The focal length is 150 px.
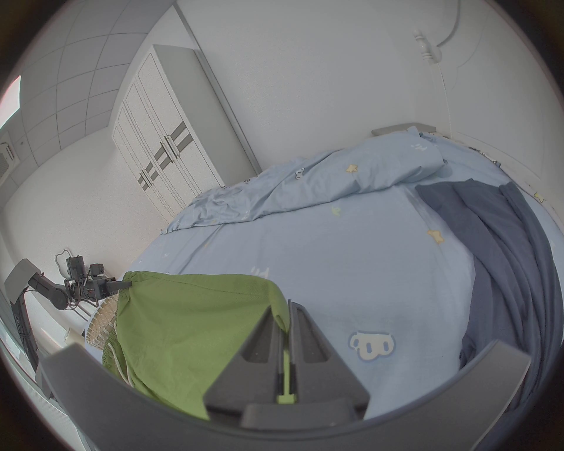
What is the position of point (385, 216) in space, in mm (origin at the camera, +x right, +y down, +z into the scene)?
(212, -20, 272)

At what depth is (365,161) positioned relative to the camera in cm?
37.4

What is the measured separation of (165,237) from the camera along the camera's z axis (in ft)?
2.88

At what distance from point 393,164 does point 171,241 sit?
1.03 m

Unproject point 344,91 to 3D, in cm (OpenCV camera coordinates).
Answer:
(49.5, -105.2, 89.4)

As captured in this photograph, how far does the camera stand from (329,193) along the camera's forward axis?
0.40 m

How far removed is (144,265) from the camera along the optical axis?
65.2 centimetres

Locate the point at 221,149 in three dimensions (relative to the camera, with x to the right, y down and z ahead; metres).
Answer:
(-0.531, -0.673, 1.203)

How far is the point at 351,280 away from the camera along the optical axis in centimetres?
20.5

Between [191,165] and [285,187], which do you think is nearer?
[285,187]

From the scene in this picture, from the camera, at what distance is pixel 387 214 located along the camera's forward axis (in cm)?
27.2

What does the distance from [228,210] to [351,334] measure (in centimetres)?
57.5

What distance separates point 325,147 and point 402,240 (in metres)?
1.25

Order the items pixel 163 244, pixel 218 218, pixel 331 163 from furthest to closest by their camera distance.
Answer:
pixel 163 244 > pixel 218 218 > pixel 331 163

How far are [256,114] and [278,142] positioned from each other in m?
0.34

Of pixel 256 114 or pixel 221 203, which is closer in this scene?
pixel 221 203

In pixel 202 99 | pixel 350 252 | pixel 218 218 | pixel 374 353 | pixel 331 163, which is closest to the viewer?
pixel 374 353

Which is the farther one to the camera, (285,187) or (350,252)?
(285,187)

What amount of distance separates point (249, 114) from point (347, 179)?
135.9 centimetres

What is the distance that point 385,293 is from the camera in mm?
166

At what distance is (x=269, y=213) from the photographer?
48.8 centimetres

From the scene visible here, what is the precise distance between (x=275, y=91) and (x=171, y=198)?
5.324 ft

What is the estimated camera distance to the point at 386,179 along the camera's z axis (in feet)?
1.09
